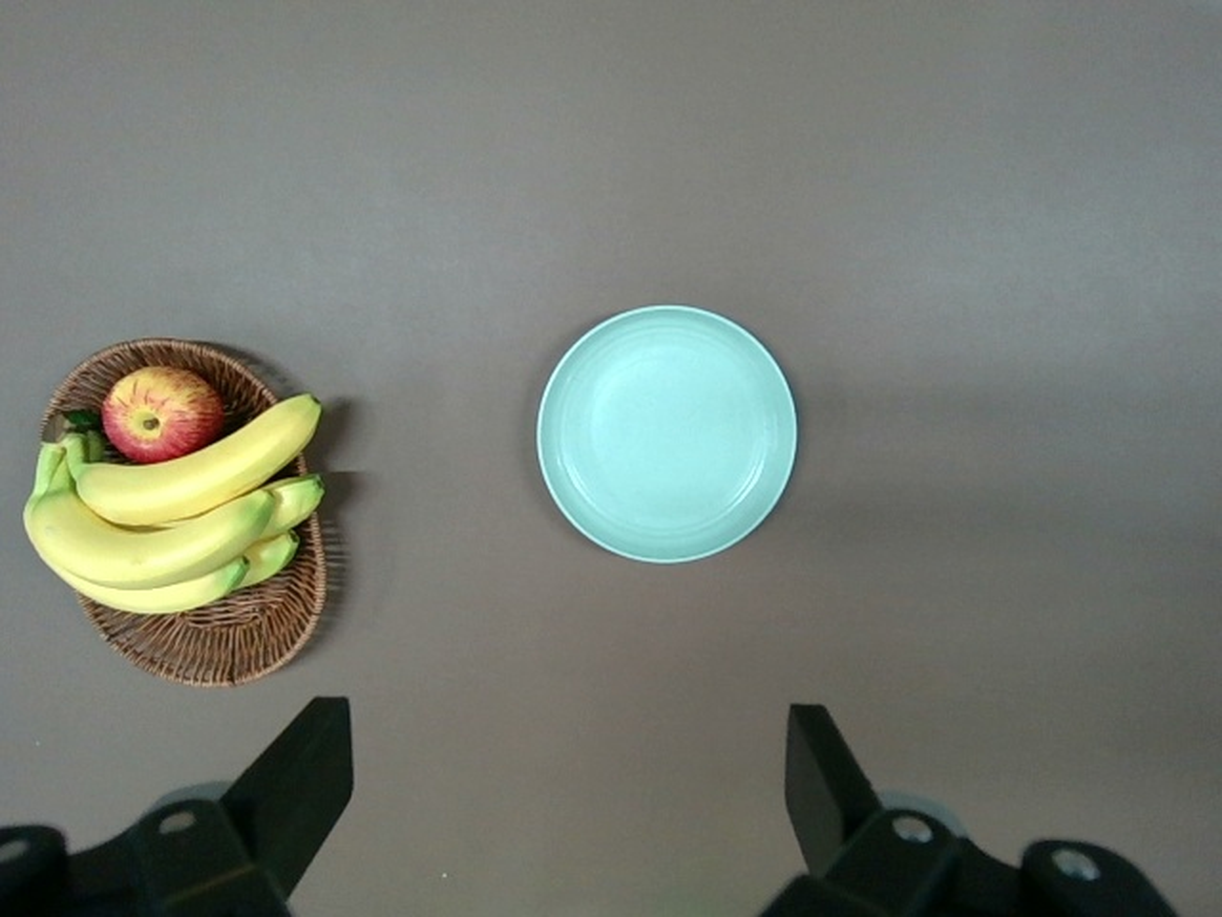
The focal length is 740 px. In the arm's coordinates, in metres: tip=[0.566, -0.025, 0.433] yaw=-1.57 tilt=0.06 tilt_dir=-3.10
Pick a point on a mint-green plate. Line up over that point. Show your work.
Mint-green plate: at (669, 419)
Where the gripper would land: (603, 467)
Offset right in the image ≈ 0.052 m
Offset up in the image ≈ 0.037 m
Image right, in the arm's axes = (cos(yaw), sin(yaw)) = (cos(-1.57), sin(-1.57)) = (0.001, -1.000)
Image up, in the arm's axes = (-sin(yaw), cos(yaw)) = (1.000, 0.001)
Move = offset right × image right + offset up × image up = 0.052 × (0.001, -1.000) + 0.037 × (1.000, 0.001) = (0.037, -0.052) m
Goal = tip + move = (0.566, -0.025) + (0.037, -0.052) = (0.603, -0.077) m
Length of the move = √(0.037² + (-0.052)²) = 0.064 m
Lined up already (within 0.02 m)? 0.064 ≥ 0.02, so no
